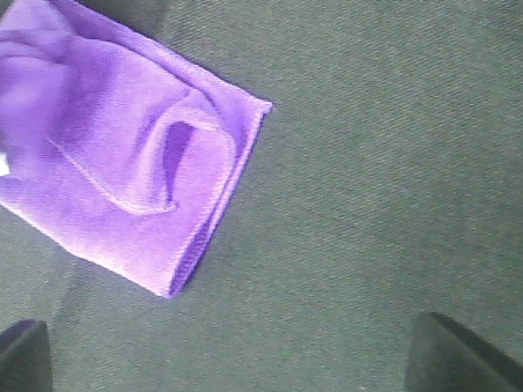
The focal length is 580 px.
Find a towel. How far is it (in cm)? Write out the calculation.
Location: (126, 141)
Endpoints: (30, 222), (121, 26)
Span in pixels = √((121 - 30)² + (222 - 26)²) = 216 px
True span ≈ 13.0 cm
Distance from the camera = focal length · true span / span in pixels = 580 · 13.0 / 216 = 34.9 cm
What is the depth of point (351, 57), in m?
0.319
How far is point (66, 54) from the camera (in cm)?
34.2
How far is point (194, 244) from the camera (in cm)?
33.9
